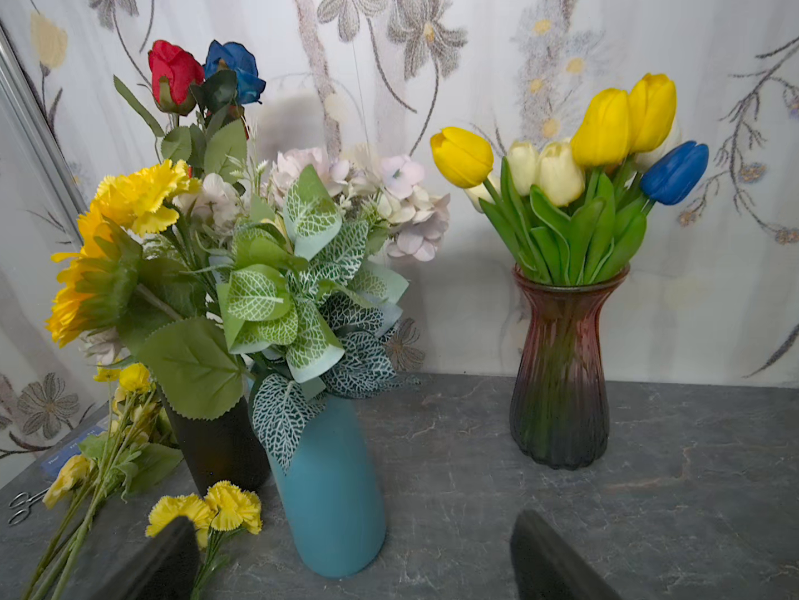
Query: What is the depth value of the bloom at pixel (652, 98)?
(A) 52.8 centimetres
(B) 25.5 centimetres
Result: B
Query: What is the depth value of the yellow tulip at pixel (463, 156)?
(A) 13.6 centimetres
(B) 26.0 centimetres
Result: B
Query: What is the depth value of the black vase at pixel (222, 449)?
(A) 63.0 centimetres
(B) 92.2 centimetres
(C) 29.5 centimetres
(D) 43.1 centimetres
Result: D
Query: What is the depth value of the blue tulip at pixel (675, 175)?
(A) 15.9 centimetres
(B) 28.5 centimetres
(C) 8.9 centimetres
Result: B
